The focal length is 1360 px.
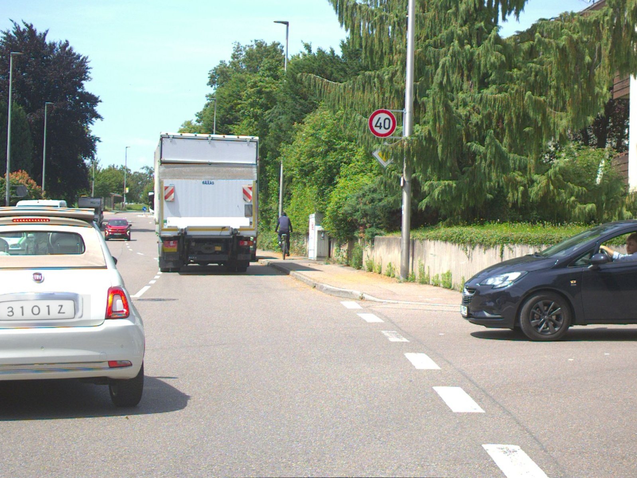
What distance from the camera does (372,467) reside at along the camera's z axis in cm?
823

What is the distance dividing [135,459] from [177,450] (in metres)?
0.37

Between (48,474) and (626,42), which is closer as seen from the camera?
(48,474)

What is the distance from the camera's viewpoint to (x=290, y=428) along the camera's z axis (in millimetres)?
9704

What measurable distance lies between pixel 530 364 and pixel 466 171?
1549cm

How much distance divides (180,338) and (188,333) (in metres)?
0.68

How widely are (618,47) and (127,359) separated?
21.5 m

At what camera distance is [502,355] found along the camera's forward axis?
49.4 ft

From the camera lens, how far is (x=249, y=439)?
921cm

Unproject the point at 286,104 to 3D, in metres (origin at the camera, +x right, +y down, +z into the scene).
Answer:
(-1.47, -6.07, 62.06)

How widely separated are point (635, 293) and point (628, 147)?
26.2 metres

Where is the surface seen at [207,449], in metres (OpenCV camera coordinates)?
(-0.73, 1.37, 8.94)

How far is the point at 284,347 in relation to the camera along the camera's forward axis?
15.7 metres

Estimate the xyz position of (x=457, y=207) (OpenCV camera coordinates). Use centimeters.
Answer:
(300, -68, 2944)

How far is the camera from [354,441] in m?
9.11

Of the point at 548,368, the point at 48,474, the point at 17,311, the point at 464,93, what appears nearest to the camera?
the point at 48,474

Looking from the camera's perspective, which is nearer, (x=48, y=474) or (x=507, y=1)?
(x=48, y=474)

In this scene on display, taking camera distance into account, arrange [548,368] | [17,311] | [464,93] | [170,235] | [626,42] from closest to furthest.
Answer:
[17,311] < [548,368] < [626,42] < [464,93] < [170,235]

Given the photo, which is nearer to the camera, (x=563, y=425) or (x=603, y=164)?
(x=563, y=425)

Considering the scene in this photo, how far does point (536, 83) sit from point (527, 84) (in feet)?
1.12

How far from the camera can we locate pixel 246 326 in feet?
61.5

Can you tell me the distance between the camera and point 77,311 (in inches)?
391

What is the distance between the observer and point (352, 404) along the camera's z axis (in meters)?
10.9
